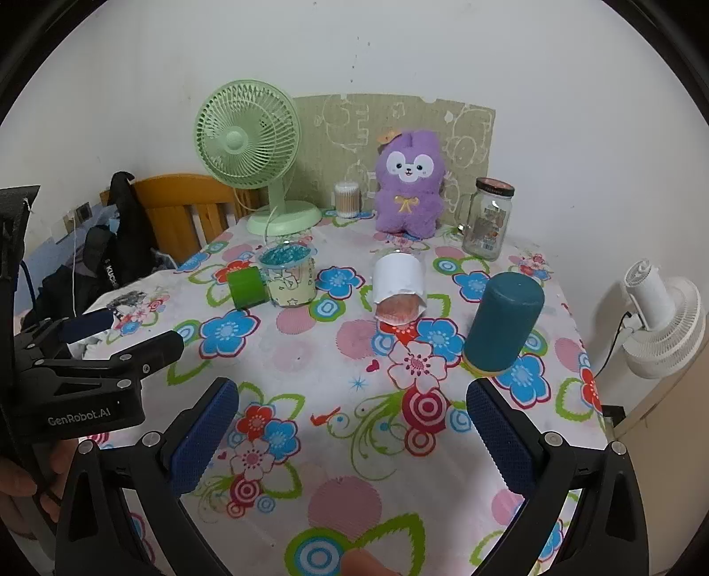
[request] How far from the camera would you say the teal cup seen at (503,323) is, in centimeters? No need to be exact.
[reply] 22 cm
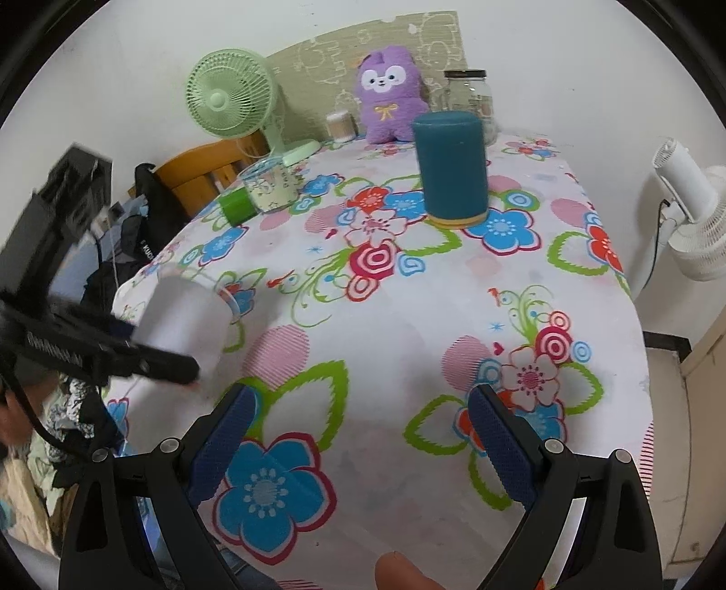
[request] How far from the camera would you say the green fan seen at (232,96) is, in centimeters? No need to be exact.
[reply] 38 cm
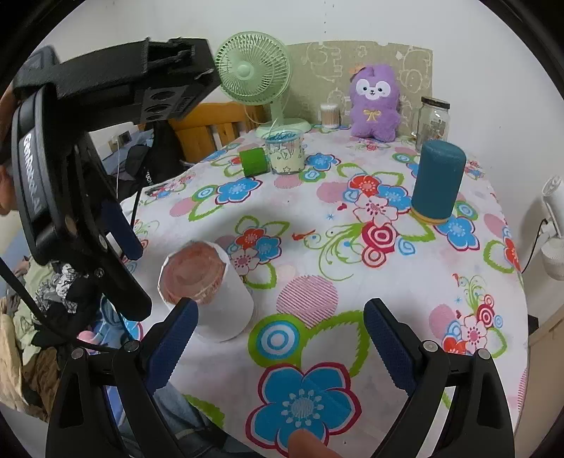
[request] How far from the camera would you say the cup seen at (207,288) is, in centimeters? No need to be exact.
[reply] 15 cm
